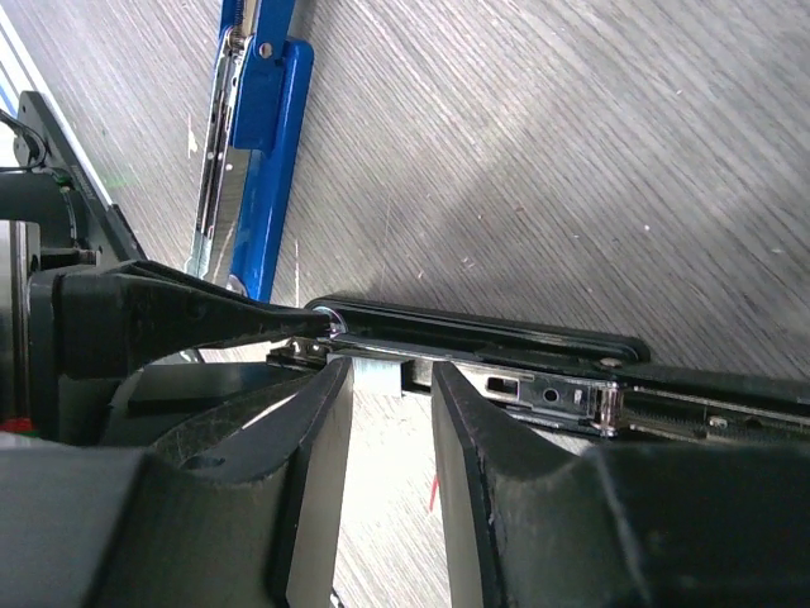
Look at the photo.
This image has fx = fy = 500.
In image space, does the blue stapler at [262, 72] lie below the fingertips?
No.
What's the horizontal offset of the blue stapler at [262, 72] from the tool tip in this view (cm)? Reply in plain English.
5.4 centimetres to the left, roughly.
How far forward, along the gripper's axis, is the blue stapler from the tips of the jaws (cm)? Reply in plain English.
About 12.4 centimetres along the axis.
